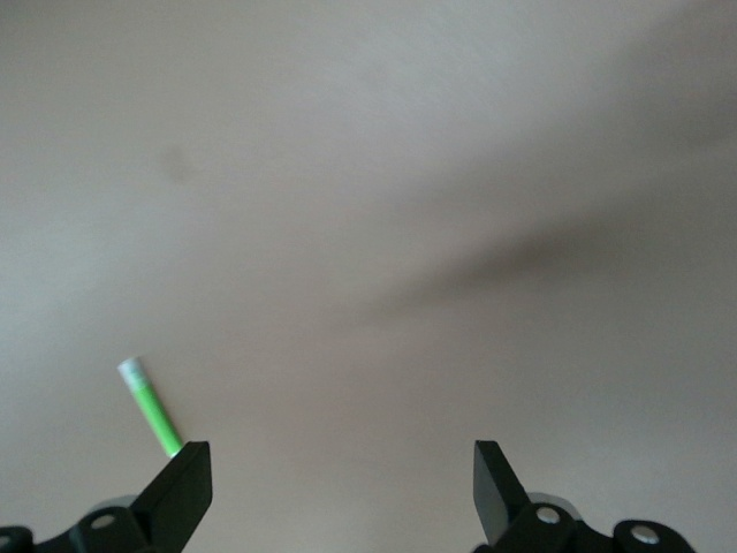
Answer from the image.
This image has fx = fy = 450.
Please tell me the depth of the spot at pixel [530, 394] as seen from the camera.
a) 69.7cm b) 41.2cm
b

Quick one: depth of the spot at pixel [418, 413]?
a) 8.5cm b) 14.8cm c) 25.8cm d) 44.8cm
d

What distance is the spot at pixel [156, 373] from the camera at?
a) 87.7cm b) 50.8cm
b

